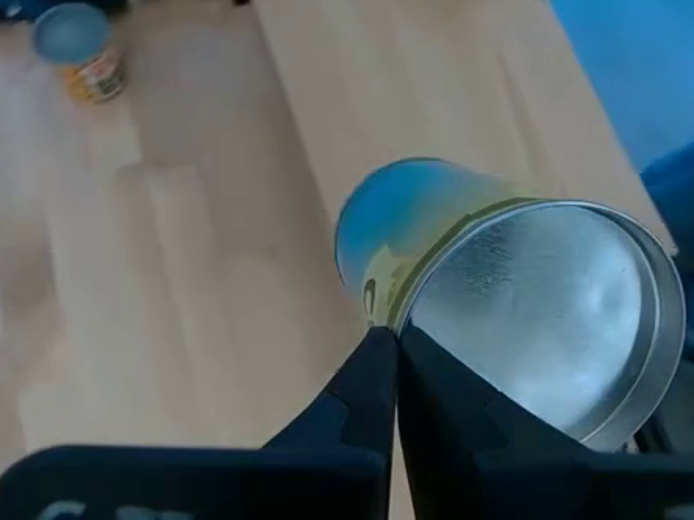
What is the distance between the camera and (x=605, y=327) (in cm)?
14.0

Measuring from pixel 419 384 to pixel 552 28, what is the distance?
349 mm

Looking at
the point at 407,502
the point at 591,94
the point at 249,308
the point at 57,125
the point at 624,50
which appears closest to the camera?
the point at 591,94

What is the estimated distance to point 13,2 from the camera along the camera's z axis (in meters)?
0.477

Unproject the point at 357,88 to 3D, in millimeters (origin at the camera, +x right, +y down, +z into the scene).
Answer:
(7, -113, 331)

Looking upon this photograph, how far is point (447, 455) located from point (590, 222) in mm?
88

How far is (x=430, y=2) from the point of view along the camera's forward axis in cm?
35.2

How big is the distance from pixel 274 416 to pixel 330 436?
1.219 ft

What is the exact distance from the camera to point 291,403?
41.5 centimetres

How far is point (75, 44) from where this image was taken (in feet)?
1.429

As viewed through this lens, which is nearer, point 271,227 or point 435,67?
point 435,67

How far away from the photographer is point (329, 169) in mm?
314

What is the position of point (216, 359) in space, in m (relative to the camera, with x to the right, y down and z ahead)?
(-0.109, 0.084, 0.421)

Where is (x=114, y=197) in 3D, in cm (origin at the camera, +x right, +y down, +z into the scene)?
(-21.1, -5.7, 45.6)

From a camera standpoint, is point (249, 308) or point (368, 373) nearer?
point (368, 373)

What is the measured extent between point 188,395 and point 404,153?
26.1cm

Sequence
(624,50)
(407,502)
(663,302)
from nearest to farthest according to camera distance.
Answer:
(663,302) → (407,502) → (624,50)

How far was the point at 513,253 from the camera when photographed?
5.23 inches

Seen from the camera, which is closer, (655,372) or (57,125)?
(655,372)

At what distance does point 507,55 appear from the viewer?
34.2 cm

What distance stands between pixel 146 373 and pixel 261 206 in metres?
0.174

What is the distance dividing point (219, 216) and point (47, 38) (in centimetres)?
21.3

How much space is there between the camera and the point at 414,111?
32.8 cm
